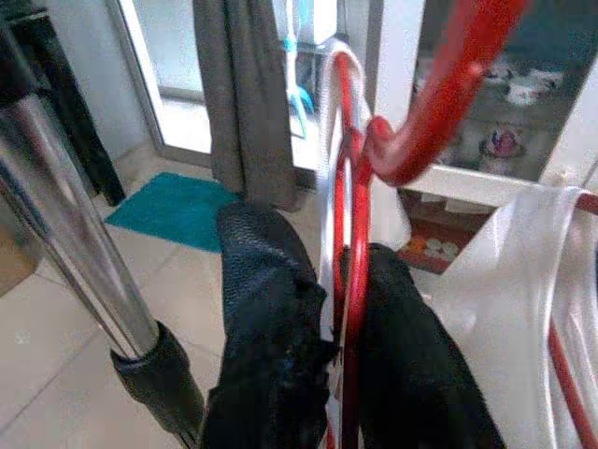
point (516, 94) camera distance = 63.2 centimetres
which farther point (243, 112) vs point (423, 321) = point (243, 112)
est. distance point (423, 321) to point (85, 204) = 12.1 centimetres
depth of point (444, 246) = 86.5 centimetres
